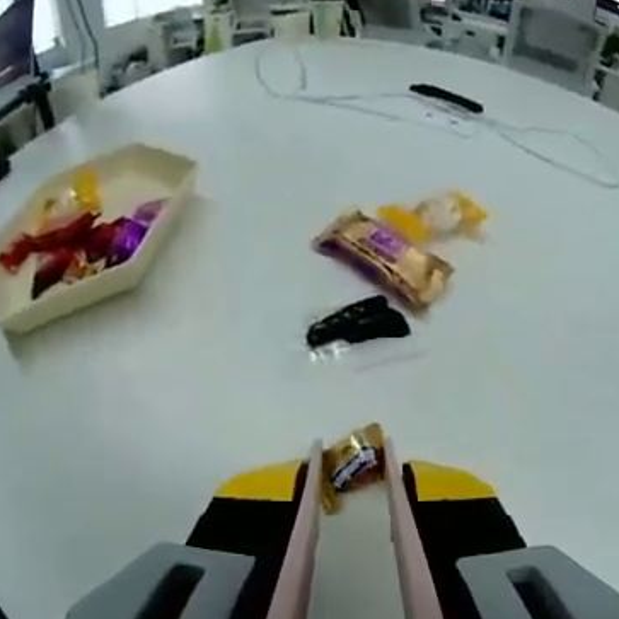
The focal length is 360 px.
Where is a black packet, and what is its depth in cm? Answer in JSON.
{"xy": [357, 323], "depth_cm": 18.5}
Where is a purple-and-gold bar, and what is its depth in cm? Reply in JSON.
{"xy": [386, 256], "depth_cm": 20.5}
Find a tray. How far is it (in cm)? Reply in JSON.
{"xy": [91, 236], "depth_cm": 20.4}
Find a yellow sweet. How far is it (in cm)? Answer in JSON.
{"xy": [449, 215], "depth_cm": 23.8}
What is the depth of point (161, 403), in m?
0.157
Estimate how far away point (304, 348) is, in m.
0.183
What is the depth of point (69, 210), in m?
0.241
